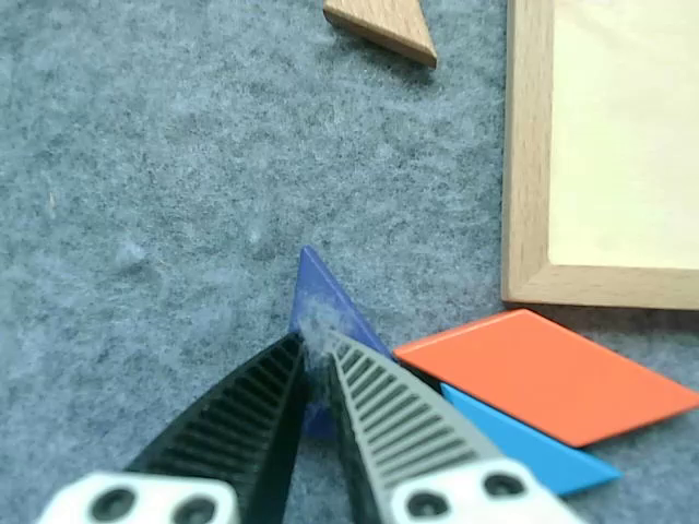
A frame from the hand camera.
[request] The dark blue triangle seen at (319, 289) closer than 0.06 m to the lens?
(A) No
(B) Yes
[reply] (A)
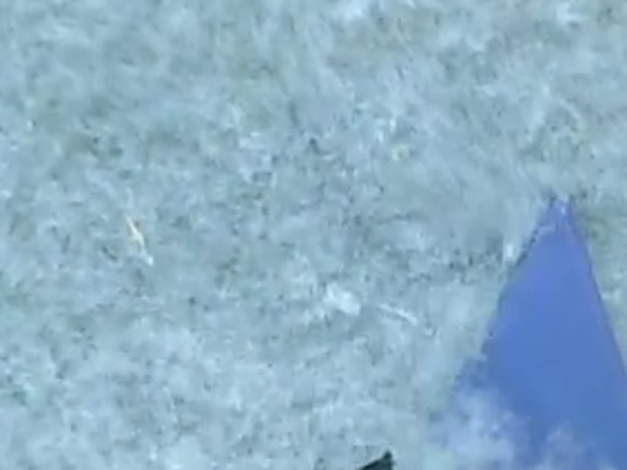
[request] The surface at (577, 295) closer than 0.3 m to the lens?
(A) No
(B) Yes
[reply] (B)
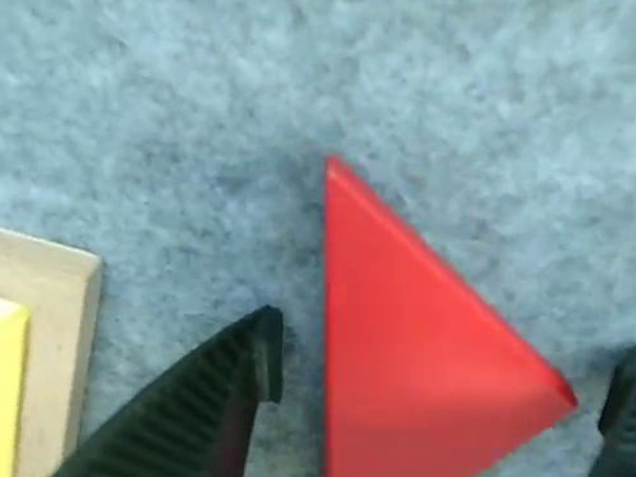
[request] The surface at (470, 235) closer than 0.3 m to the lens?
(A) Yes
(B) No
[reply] (A)
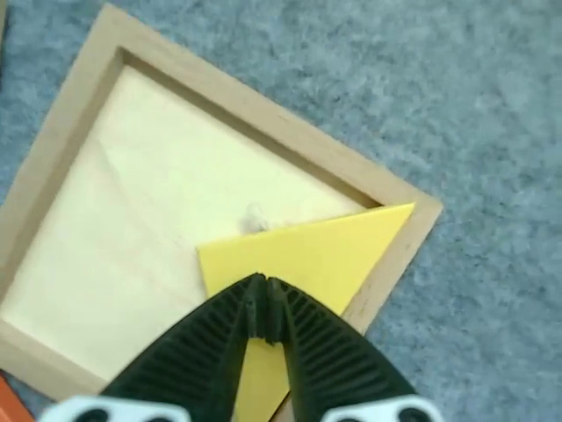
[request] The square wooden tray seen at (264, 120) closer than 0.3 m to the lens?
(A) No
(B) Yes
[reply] (B)
